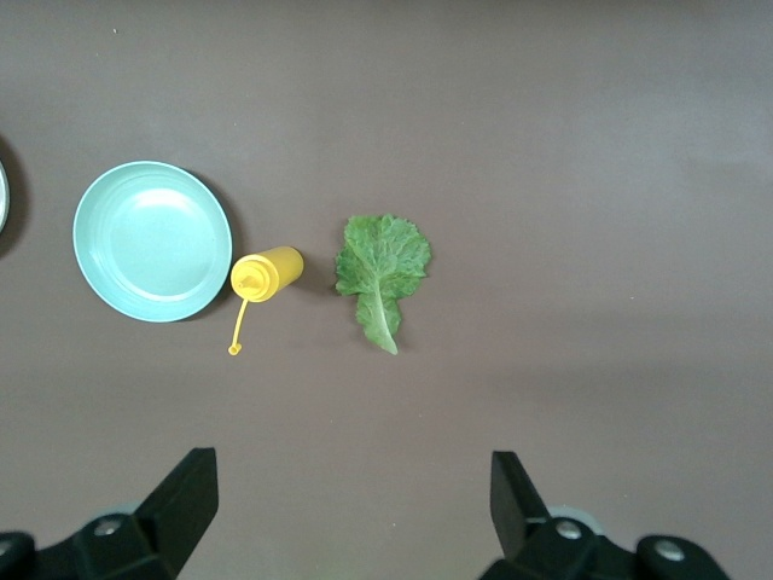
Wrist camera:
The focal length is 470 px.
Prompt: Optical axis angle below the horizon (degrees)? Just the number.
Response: 80

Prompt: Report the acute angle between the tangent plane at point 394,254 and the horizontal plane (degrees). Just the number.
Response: 18

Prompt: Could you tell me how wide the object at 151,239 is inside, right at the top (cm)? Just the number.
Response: 19

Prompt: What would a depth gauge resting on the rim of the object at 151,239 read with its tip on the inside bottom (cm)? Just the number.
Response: 2

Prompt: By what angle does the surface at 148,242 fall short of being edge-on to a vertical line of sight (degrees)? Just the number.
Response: 89

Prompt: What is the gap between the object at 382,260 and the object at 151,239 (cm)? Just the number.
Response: 13

